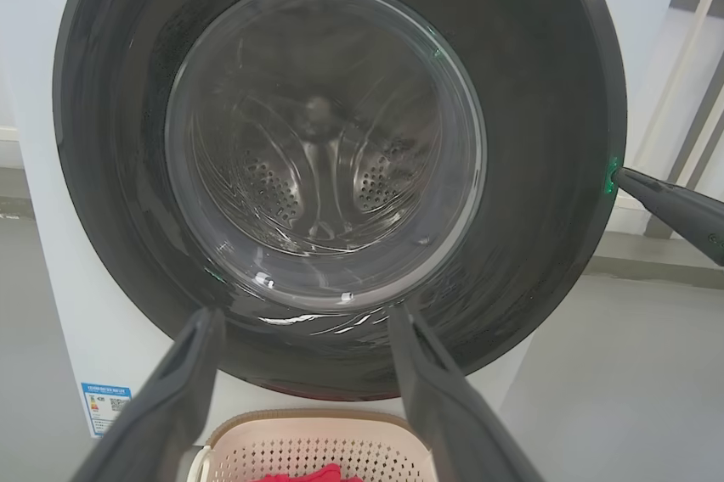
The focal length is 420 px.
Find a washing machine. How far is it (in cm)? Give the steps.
Location: (321, 120)
Endpoints: (31, 192), (613, 192)
Span in the image = 613 - 31 = 582 px
Real span: about 55.8 cm
Depth = focal length * real span / span in the image = 420 * 55.8 / 582 = 40.3 cm
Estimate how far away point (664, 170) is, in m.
1.445
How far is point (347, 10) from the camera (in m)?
0.349
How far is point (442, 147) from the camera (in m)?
0.414
